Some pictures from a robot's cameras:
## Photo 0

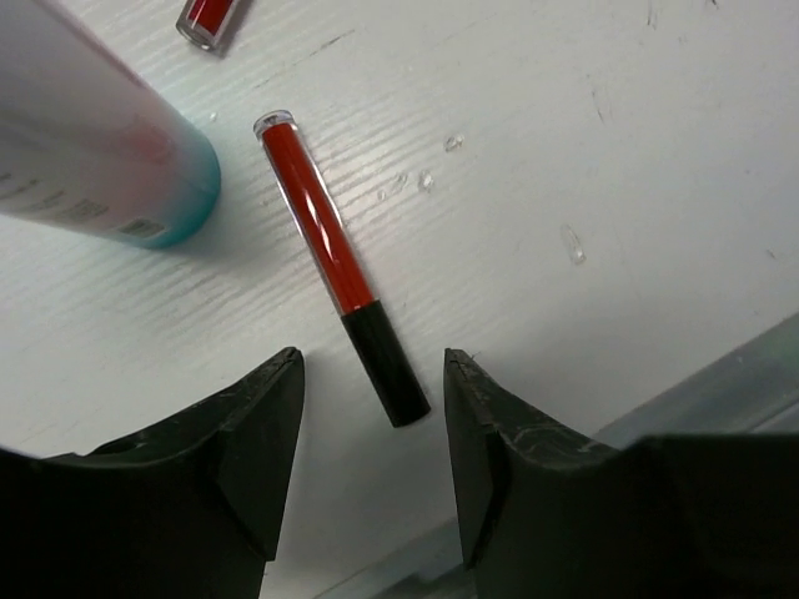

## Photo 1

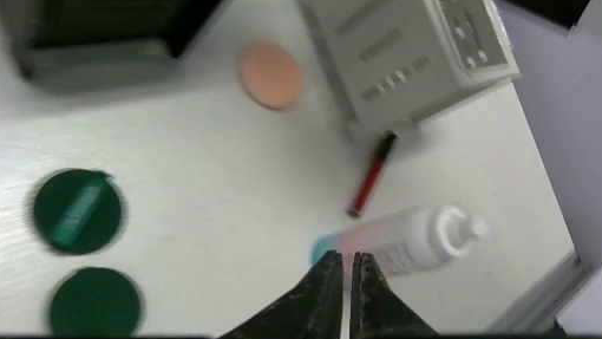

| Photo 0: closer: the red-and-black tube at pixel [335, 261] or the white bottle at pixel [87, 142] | The white bottle |
